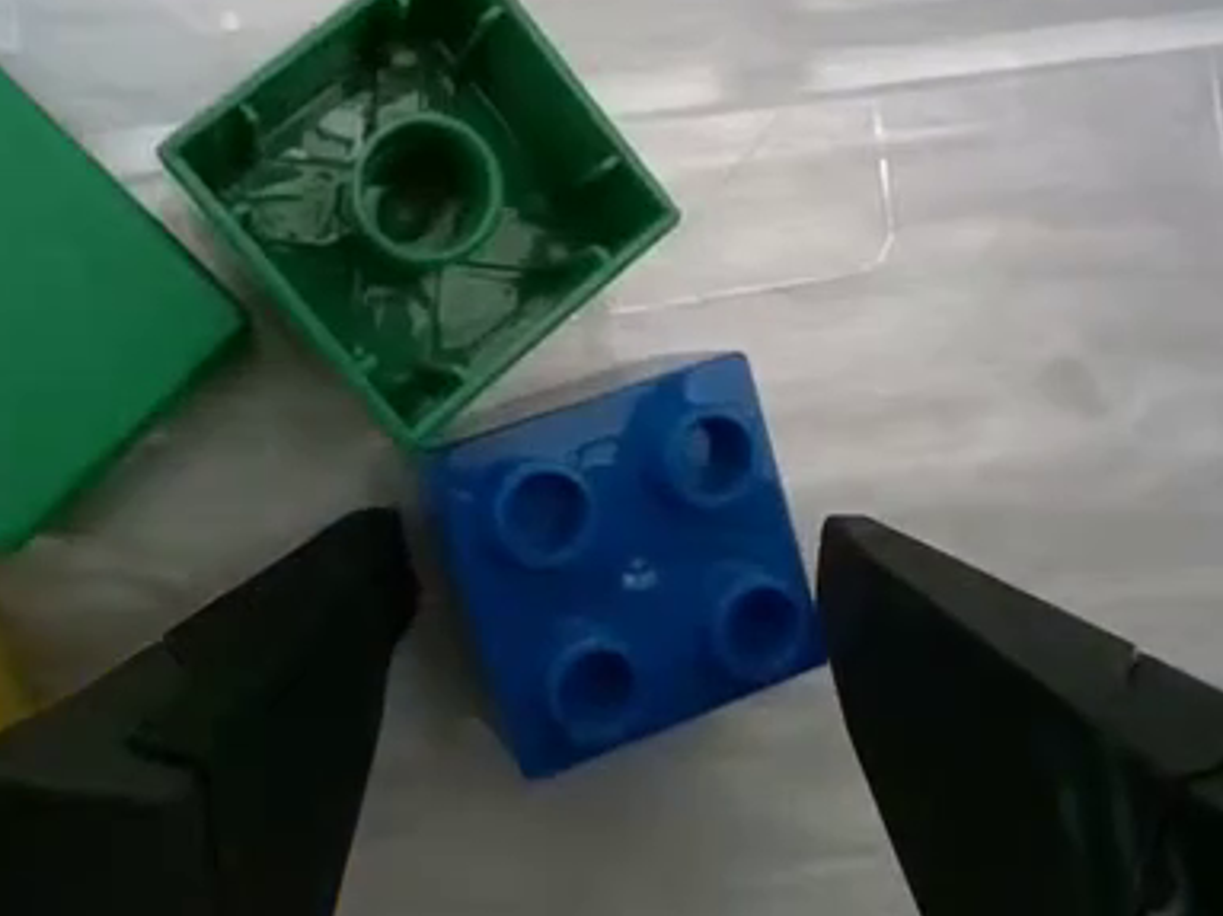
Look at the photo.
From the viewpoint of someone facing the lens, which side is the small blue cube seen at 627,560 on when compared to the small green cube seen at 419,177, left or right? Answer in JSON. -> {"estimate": "left"}
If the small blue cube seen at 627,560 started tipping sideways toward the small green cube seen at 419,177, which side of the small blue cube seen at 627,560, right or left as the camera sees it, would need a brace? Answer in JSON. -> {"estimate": "left"}
